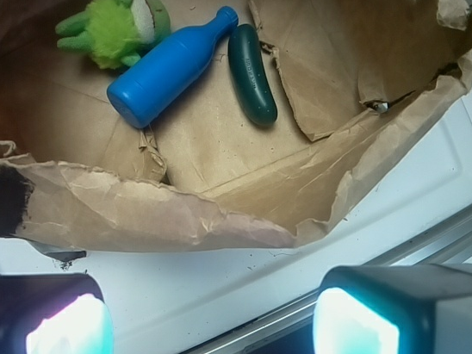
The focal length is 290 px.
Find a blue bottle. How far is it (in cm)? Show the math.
Location: (168, 68)
Edge pixels: (160, 43), (194, 81)
Size in pixels = sqrt((194 - 160)**2 + (81 - 43)**2) = 51 px
Physical size ~ 3.3 cm
Distance from the camera = focal length * physical size / size in pixels = 290 * 3.3 / 51 = 18.8 cm
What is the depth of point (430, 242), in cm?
20.2
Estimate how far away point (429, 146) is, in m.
0.206
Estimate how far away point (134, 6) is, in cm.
17.6
